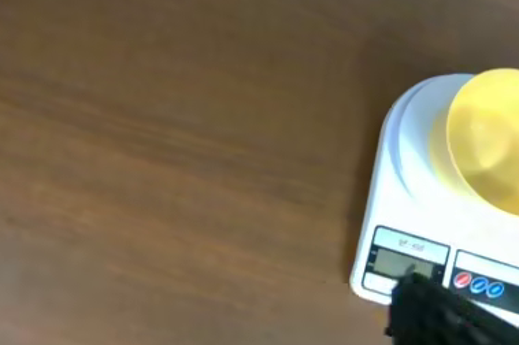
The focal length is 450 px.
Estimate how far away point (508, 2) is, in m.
0.475
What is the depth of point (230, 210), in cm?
39.5
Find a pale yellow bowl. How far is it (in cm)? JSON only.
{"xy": [510, 140], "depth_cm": 38.6}
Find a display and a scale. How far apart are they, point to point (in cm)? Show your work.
Display: pixel (393, 263), depth: about 37.6 cm
Scale: pixel (470, 245), depth: about 38.1 cm
Difference in the image plane: about 7.0 cm
Depth difference = 38.1 - 37.6 = 0.5 cm
Total distance = sqrt(difference in the image plane^2 + depth difference^2) = sqrt(7.0^2 + 0.5^2) = 7.0 cm
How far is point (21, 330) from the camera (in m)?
0.357
